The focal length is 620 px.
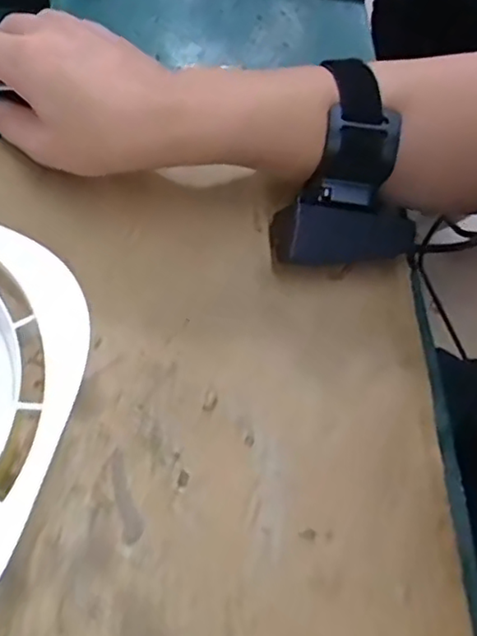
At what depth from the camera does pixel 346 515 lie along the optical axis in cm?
31.8

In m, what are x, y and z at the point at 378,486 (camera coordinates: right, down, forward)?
(0.063, 0.071, 0.325)

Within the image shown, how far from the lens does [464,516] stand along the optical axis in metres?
0.336

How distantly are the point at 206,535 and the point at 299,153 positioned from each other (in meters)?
0.180

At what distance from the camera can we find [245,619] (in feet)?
0.983

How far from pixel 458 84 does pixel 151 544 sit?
263mm

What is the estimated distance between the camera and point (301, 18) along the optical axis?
1.429 ft

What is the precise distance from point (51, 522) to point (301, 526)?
110mm

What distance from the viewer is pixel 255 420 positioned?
324mm

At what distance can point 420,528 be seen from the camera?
12.71 inches

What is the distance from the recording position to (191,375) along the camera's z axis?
326mm

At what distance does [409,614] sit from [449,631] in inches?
0.69

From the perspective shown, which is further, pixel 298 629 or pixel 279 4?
pixel 279 4

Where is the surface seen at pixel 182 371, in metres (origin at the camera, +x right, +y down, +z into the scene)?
(-0.029, 0.022, 0.326)

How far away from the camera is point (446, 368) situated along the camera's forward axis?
0.529m

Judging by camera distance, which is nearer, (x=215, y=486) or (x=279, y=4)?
(x=215, y=486)

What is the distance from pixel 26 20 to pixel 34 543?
0.874ft

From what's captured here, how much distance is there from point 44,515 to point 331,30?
35.4cm

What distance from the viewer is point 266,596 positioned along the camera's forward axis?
0.996 feet

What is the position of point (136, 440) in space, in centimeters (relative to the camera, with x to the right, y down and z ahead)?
(-4.9, 5.2, 31.3)

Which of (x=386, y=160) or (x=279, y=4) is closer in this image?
(x=386, y=160)
